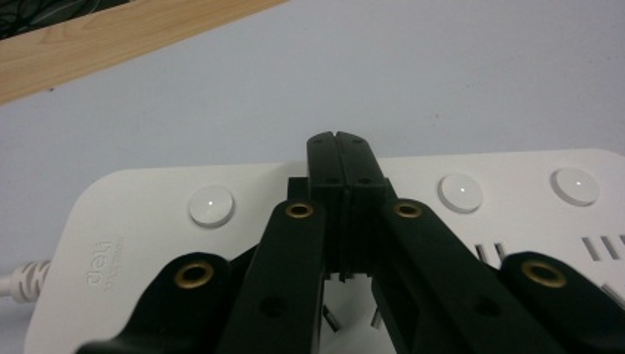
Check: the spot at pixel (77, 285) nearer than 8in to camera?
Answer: Yep
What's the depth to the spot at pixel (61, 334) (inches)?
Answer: Approximately 3.3in
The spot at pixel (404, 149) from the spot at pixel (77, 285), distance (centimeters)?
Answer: Approximately 14.3cm
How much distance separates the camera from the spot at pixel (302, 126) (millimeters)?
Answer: Approximately 172mm
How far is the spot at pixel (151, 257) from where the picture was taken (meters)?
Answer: Approximately 0.096m
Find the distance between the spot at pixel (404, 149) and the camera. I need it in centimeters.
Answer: Approximately 16.4cm
